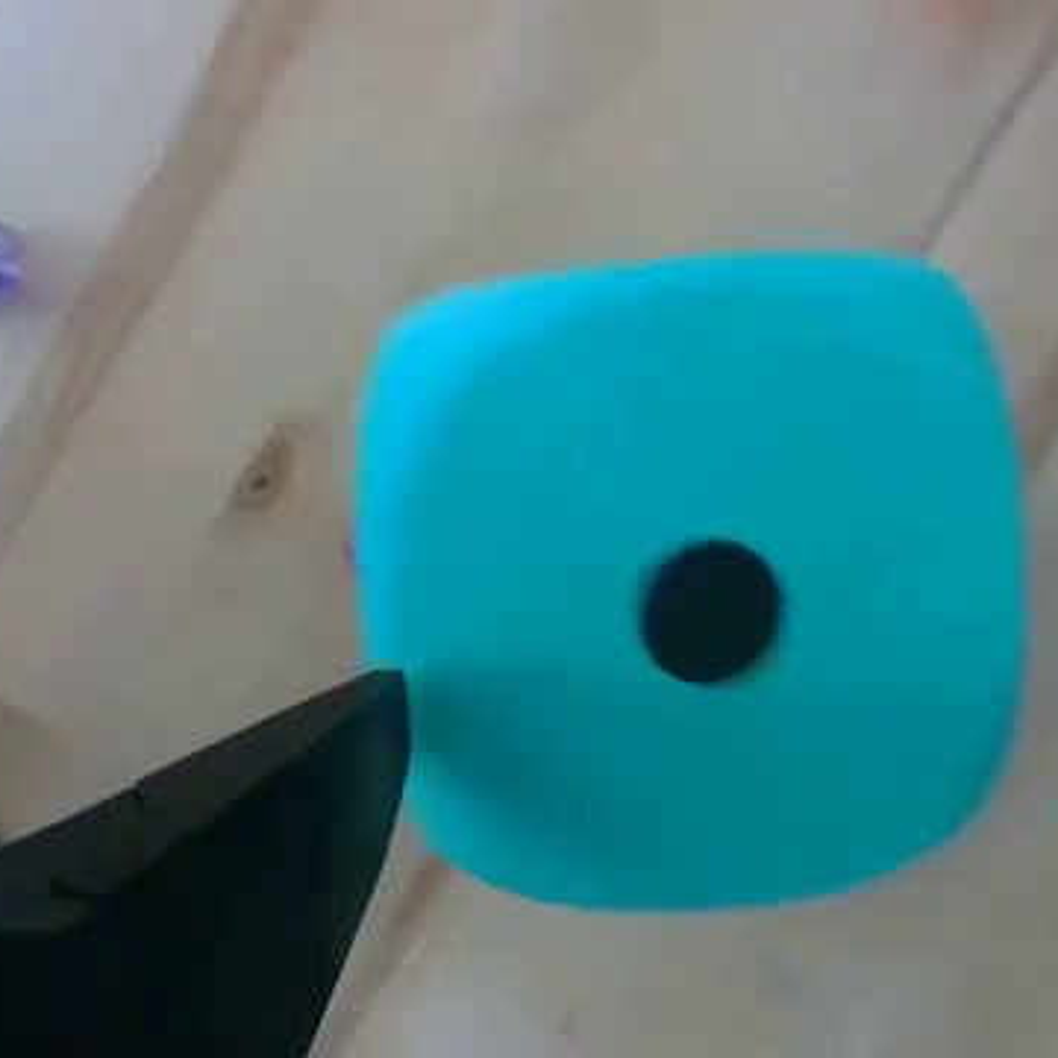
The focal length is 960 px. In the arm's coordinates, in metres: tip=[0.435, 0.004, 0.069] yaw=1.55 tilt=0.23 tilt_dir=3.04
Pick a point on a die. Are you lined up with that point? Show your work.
Die: at (742, 706)
Where the gripper would land: (755, 697)
Error right in the image ≈ -0.002 m
Error up in the image ≈ -0.001 m
Image right, in the arm's axes = (cos(yaw), sin(yaw)) = (cos(1.55), sin(1.55)) = (0.021, 1.000)
Image up, in the arm's axes = (-sin(yaw), cos(yaw)) = (-1.000, 0.021)
Move = error right * image right + error up * image up = -0.002 * (0.021, 1.000) + (-0.001) * (-1.000, 0.021) = (0.001, -0.002) m
Target = tip + move = (0.435, 0.004) + (0.001, -0.002) = (0.436, 0.002) m
Distance to move = sqrt(0.001^2 + (-0.002)^2) = 0.002 m
Lined up (within 0.02 m)? 0.002 < 0.02, so yes
